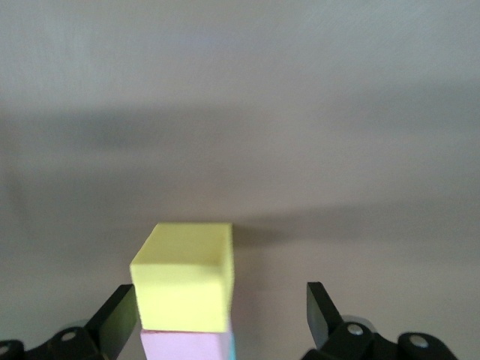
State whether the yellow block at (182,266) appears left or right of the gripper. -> Left.
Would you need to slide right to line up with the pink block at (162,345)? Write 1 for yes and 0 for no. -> 0
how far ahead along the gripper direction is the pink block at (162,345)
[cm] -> 3.7 cm.
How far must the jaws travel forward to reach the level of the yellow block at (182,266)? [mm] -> 23 mm.
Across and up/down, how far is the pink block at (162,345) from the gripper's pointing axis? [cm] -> Left by 4.6 cm, down by 6.3 cm.
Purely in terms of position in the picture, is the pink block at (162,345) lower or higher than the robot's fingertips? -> Lower.
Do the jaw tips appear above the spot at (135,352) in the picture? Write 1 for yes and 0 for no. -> 1.
